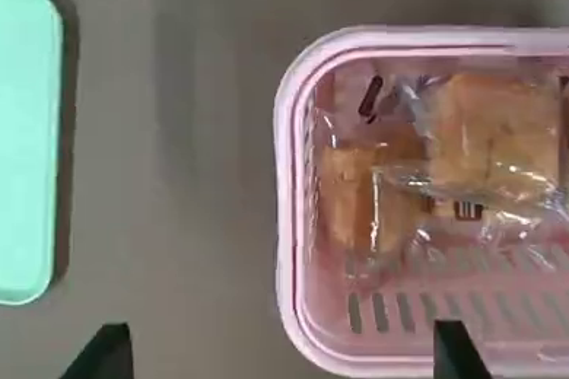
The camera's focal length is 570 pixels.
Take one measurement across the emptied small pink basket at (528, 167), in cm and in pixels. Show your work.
True size ≈ 19.3 cm
Edges: (528, 29), (528, 375)
Size in pixels = 375 − 29 = 346 px
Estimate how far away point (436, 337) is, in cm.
13.4
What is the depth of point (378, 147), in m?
0.389
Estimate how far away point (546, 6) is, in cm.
42.8
